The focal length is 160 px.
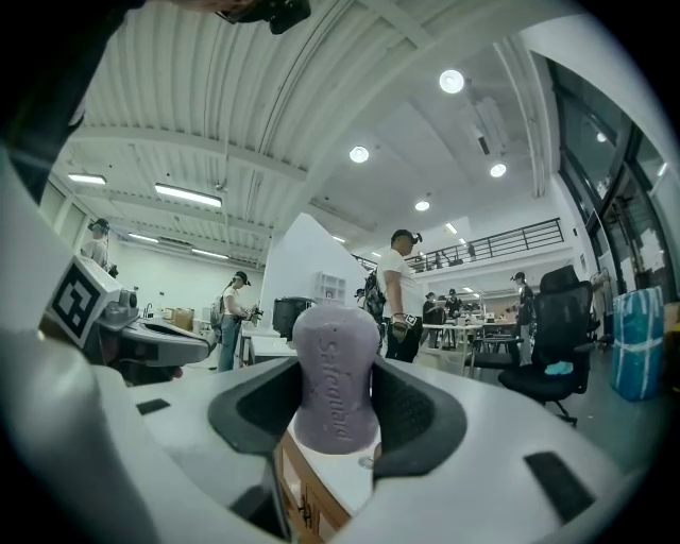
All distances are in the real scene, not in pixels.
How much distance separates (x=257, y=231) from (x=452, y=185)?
5.886 metres

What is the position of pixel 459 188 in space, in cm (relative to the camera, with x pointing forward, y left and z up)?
(424.4, -401.3, 296.5)

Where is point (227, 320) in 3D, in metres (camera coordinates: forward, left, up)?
(1.764, 1.424, -0.554)

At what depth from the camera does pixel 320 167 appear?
4.850 ft

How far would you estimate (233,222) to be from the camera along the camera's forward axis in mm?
2698

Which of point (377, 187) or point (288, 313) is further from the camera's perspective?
point (377, 187)

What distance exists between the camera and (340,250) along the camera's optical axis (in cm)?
454.8

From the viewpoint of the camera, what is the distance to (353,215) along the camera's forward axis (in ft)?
21.042

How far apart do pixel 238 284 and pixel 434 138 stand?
5.245 m

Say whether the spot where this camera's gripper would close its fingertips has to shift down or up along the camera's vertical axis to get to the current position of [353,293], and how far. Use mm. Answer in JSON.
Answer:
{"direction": "down", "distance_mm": 432}

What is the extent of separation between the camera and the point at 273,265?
2.830 metres

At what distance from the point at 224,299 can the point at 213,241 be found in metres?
2.976

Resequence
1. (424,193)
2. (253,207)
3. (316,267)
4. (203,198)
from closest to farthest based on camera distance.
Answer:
(203,198) → (253,207) → (316,267) → (424,193)

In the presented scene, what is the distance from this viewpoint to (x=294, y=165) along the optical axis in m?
1.671

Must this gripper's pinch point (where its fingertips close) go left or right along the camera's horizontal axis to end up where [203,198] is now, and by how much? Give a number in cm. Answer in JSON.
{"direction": "left", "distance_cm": 186.9}

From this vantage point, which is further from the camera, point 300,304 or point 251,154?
point 300,304

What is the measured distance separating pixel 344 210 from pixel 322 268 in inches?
131.15

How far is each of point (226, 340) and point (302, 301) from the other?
1243 millimetres

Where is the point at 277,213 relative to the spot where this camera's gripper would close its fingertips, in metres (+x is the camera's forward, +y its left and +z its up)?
(2.510, 1.087, 1.180)

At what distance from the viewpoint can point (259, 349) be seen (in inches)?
44.74

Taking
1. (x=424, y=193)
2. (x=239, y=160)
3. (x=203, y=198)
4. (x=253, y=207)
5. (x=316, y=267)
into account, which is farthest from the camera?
(x=424, y=193)

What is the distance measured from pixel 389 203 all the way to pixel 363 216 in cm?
124.6

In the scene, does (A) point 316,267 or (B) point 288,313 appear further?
(A) point 316,267

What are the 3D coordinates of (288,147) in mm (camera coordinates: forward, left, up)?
(1418, 558, 1410)

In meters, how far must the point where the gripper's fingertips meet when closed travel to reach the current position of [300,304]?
2.508

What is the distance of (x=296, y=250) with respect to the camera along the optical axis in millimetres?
3605

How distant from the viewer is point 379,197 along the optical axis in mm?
5314
